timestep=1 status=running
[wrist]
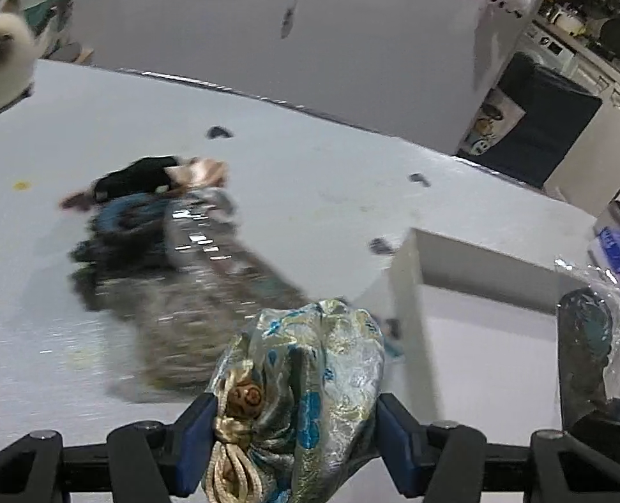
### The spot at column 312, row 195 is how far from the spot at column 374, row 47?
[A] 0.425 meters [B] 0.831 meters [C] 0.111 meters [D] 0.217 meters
B

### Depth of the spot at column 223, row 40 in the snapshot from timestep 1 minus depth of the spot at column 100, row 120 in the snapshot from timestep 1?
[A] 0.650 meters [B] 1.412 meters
A

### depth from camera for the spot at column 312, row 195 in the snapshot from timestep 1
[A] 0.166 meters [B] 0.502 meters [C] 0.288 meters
B

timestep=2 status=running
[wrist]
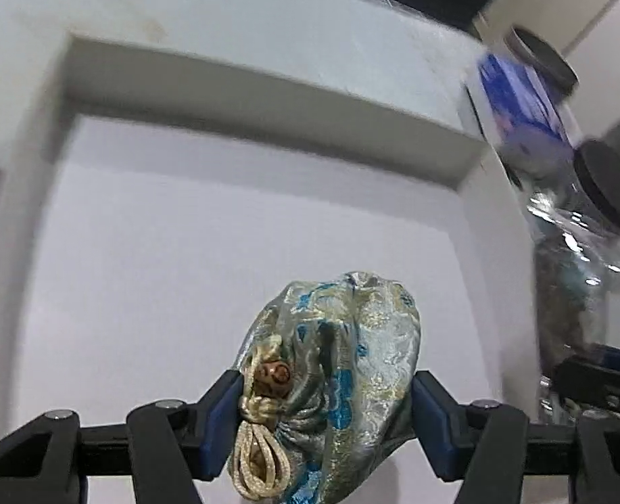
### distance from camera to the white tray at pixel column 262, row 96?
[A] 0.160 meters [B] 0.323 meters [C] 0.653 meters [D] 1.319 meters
B

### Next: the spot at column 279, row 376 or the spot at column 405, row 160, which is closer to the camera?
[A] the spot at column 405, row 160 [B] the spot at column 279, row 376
B

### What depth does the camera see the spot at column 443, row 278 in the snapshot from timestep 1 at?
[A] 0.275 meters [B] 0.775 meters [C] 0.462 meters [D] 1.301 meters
C

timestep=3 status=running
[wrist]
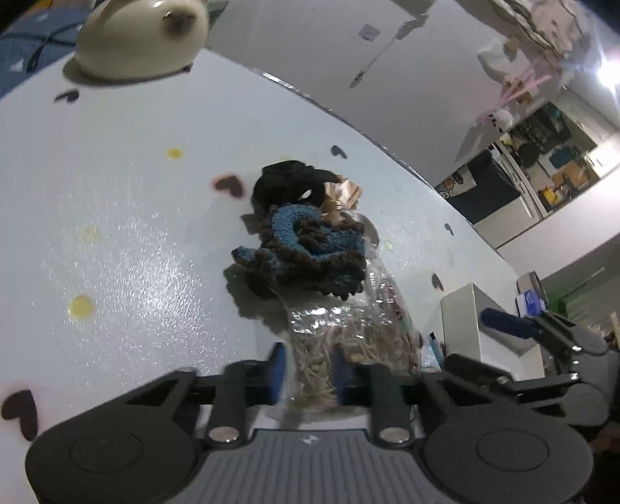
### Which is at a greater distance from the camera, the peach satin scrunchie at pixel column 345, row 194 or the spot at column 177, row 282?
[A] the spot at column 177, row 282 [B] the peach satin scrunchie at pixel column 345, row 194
B

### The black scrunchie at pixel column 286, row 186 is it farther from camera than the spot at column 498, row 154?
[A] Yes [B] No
B

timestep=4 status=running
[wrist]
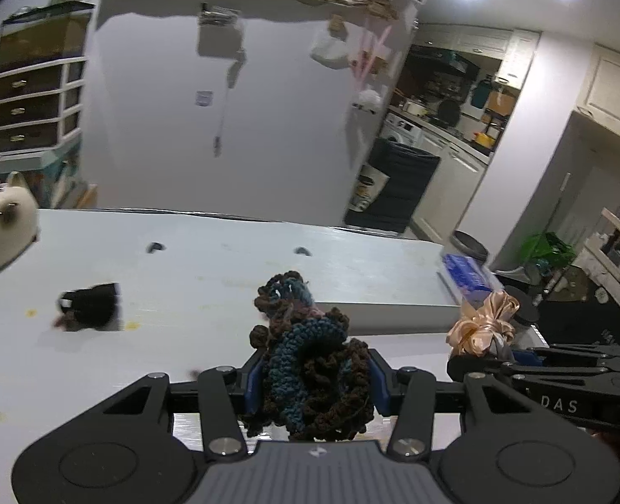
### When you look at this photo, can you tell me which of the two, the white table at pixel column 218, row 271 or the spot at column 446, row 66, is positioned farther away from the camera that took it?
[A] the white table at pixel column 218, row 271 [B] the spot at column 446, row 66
B

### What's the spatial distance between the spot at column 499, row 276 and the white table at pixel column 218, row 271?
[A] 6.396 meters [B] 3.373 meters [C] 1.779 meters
C

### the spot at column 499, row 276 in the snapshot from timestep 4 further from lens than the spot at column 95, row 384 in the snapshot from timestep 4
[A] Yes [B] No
A

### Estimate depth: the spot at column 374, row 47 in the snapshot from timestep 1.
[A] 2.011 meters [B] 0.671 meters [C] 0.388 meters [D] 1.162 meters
D

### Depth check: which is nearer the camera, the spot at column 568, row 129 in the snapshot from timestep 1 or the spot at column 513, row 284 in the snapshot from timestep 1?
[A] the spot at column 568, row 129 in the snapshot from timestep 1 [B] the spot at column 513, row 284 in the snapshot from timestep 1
B

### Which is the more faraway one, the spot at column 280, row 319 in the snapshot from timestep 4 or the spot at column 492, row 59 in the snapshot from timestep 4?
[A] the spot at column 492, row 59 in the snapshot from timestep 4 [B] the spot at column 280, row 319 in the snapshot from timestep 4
A

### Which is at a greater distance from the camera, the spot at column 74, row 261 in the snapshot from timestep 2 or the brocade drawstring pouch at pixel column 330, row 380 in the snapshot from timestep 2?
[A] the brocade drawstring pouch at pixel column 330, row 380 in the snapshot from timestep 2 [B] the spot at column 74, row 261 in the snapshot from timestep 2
B

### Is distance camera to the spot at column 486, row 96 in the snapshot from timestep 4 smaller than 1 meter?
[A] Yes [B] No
B

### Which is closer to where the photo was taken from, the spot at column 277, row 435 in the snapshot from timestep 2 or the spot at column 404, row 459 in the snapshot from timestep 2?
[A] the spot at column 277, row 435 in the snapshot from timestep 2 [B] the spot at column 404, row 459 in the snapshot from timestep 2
A

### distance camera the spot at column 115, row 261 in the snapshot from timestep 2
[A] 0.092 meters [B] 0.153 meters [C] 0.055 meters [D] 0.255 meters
D

